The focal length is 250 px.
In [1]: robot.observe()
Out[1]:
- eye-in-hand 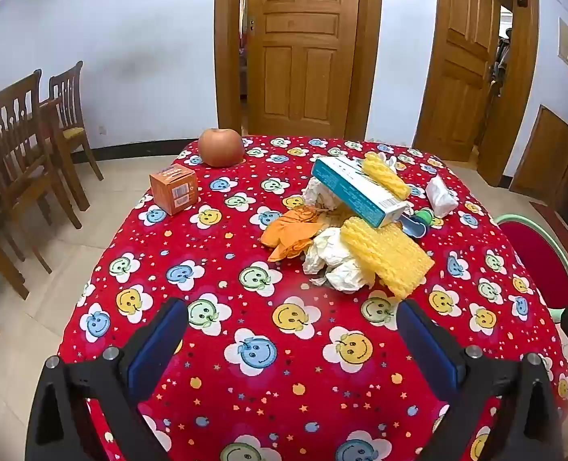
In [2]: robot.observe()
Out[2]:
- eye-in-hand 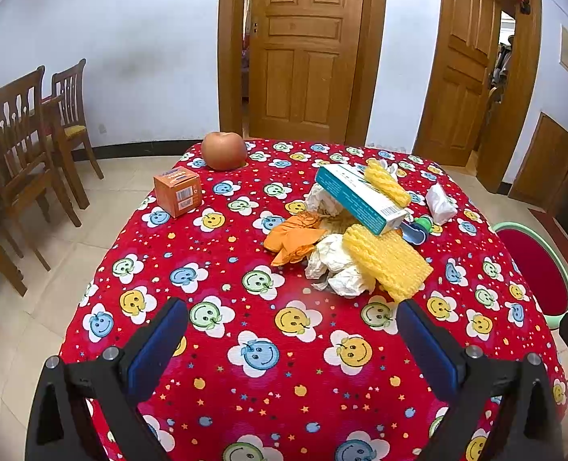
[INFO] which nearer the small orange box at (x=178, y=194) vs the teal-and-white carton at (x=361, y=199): The teal-and-white carton
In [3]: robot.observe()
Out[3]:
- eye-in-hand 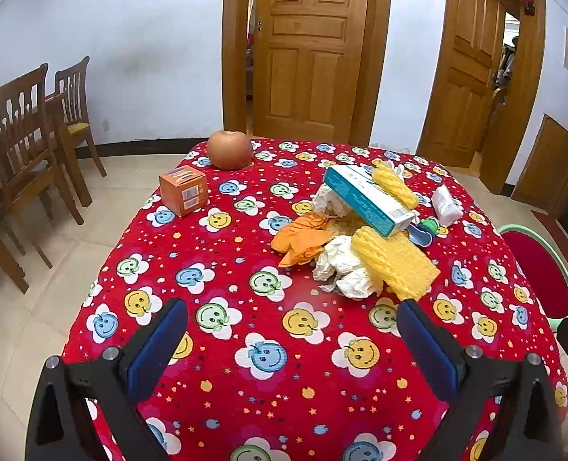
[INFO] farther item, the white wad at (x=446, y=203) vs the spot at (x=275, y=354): The white wad at (x=446, y=203)
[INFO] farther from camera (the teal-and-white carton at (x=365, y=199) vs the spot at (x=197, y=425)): The teal-and-white carton at (x=365, y=199)
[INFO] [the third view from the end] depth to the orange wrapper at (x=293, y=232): 224 millimetres
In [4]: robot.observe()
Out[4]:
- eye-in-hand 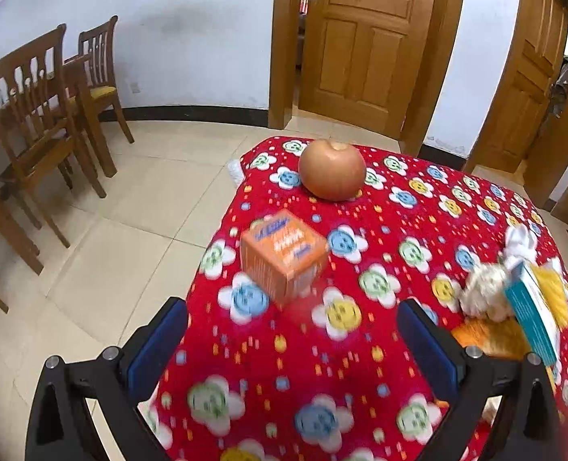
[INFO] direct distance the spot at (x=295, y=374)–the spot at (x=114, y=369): 128 millimetres
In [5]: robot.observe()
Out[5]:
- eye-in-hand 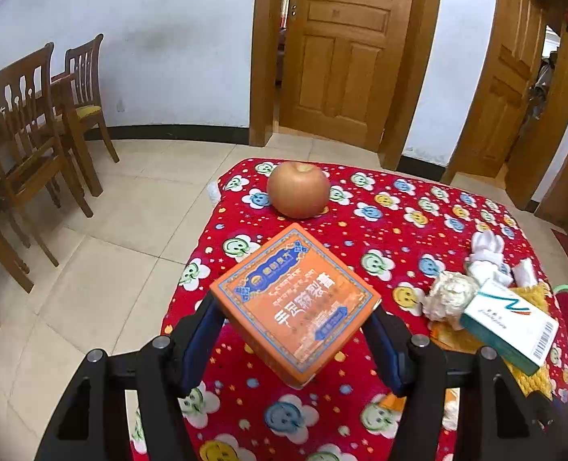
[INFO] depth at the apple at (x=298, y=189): 271 millimetres
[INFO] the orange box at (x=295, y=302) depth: 82 millimetres
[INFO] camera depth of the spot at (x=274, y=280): 86 millimetres
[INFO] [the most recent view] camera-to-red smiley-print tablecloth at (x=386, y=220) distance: 308 millimetres
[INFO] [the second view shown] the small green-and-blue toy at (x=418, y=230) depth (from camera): 275 millimetres
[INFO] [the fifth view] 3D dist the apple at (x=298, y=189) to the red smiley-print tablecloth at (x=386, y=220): 128 millimetres
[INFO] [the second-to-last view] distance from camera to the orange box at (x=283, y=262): 158 millimetres
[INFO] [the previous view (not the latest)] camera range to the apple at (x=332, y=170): 241 millimetres
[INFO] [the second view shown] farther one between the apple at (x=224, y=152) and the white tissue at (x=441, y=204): The apple
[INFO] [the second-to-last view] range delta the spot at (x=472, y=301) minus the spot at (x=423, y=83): -913 millimetres
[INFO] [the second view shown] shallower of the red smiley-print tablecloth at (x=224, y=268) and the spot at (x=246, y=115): The red smiley-print tablecloth at (x=224, y=268)
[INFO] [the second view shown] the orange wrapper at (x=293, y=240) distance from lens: 227 millimetres
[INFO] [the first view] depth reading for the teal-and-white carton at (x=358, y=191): 210 millimetres
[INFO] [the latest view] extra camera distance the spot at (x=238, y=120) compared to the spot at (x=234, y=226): 1178 millimetres
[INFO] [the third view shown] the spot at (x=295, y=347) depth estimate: 179 millimetres
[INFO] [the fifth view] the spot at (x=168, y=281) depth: 869 millimetres
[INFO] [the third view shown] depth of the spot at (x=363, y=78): 1300 millimetres
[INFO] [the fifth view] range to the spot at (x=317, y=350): 74 millimetres
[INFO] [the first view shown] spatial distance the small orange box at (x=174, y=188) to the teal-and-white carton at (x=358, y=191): 203 millimetres
